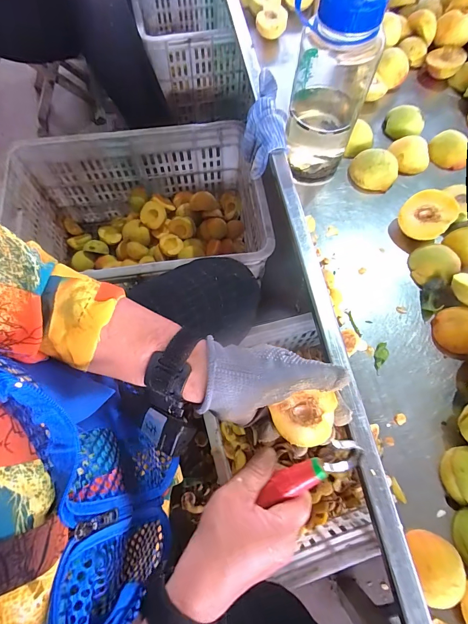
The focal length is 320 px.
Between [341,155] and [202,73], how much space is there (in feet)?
2.24

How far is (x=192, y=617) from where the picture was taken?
204mm

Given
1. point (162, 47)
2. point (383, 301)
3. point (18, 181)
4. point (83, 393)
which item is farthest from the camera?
point (162, 47)

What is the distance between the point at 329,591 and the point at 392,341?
1.789 feet

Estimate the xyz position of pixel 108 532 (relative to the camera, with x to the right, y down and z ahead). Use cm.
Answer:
(-8.6, 15.0, 21.6)

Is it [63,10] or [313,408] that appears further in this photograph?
[63,10]

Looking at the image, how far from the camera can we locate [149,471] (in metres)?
0.32

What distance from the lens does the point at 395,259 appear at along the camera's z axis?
43.8 cm

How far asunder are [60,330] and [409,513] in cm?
38.0

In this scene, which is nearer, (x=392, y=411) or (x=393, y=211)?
(x=392, y=411)

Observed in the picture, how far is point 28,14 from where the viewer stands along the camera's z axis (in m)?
0.73

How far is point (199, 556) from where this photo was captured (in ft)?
0.72

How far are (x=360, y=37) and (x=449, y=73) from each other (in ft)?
1.12

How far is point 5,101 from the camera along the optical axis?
115.3cm

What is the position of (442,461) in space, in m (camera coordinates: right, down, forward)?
(0.224, 0.161, 0.343)

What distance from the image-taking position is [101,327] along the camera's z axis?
26.2cm

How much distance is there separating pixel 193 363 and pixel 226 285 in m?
0.20

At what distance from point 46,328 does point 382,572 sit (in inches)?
29.72

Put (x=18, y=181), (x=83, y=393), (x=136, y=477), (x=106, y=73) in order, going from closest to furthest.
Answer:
(x=83, y=393) < (x=136, y=477) < (x=18, y=181) < (x=106, y=73)

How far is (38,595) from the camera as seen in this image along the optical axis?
15.1cm

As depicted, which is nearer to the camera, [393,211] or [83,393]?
[83,393]

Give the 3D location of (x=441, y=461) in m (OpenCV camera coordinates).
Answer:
(0.224, 0.162, 0.344)

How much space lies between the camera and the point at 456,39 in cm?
54.5
